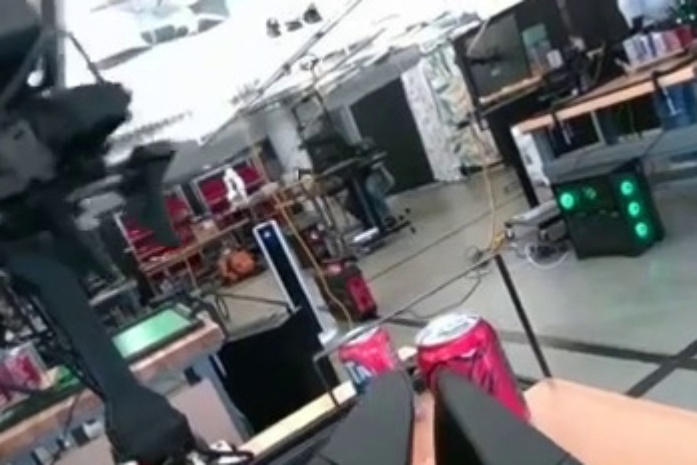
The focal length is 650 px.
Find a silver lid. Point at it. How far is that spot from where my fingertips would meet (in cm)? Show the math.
Where the fingertips would meet: pixel (423, 411), depth: about 10.9 cm
Silver lid: pixel (449, 325), depth: about 51.1 cm
Forward = object depth - fingertip depth = 51.1 - 10.9 = 40.2 cm
Right of the fingertips: about 6.0 cm
Down from the fingertips: about 0.1 cm
Straight-line distance = sqrt(forward^2 + right^2 + down^2) = sqrt(40.2^2 + 6.0^2 + 0.1^2) = 40.6 cm
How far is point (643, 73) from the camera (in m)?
3.616
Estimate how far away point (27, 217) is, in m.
0.475
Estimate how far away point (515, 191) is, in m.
5.406
